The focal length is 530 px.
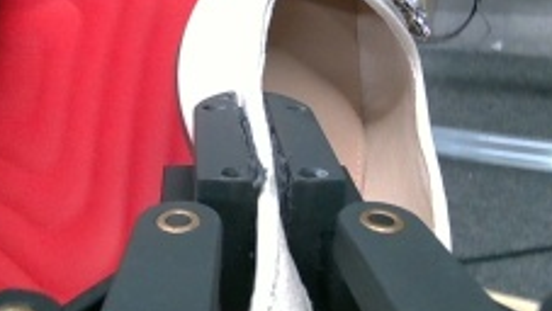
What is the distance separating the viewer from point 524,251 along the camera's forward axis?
1221 mm

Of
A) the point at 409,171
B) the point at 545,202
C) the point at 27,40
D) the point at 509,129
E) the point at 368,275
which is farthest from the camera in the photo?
the point at 509,129

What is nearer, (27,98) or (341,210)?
(341,210)

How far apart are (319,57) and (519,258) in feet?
3.850

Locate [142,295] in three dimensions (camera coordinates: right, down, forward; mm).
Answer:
(-15, 16, 59)

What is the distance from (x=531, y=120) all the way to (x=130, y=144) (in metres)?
1.397

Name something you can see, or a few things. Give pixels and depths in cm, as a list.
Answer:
- cream high-heeled shoe (324, 37): 17.5 cm

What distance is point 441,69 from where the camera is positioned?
157.8 cm

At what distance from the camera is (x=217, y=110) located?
0.102 m

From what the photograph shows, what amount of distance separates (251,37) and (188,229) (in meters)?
0.060

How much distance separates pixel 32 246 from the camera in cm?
22.2

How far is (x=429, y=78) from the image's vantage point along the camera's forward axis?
1563 mm

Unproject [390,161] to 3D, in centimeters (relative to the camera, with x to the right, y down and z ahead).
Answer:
(3.6, 0.2, 17.8)

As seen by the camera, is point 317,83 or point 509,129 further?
point 509,129

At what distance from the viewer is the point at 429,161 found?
17.1cm

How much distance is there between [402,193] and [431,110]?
137.4 cm

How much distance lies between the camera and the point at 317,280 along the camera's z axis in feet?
0.283

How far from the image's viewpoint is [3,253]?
0.743ft
